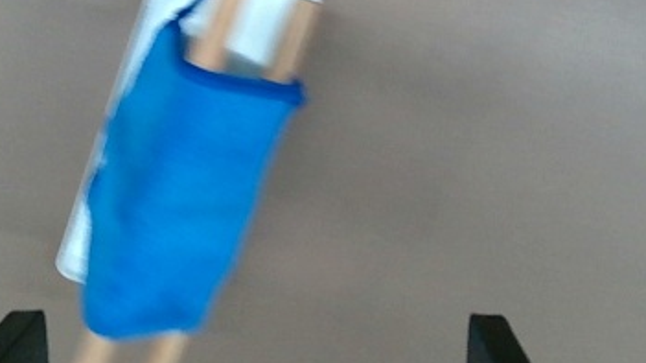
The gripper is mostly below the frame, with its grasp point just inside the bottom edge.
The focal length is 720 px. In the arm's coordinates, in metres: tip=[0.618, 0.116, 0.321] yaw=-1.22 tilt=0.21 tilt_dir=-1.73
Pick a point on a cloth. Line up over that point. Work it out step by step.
Cloth: at (192, 135)
Going straight down, the gripper lands at: (209, 141)
Offset right in the image ≈ -0.008 m
Offset up in the image ≈ 0.004 m
Image right, in the arm's axes = (cos(yaw), sin(yaw)) = (cos(-1.22), sin(-1.22)) = (0.344, -0.939)
Image up, in the arm's axes = (-sin(yaw), cos(yaw)) = (0.939, 0.344)
Move = offset right × image right + offset up × image up = -0.008 × (0.344, -0.939) + 0.004 × (0.939, 0.344) = (0.001, 0.009) m
Target = tip + move = (0.618, 0.116) + (0.001, 0.009) = (0.619, 0.125) m
Length of the move = √(0.001² + 0.009²) = 0.009 m
Lined up before the move (within 0.02 m)? 0.009 < 0.02, so yes
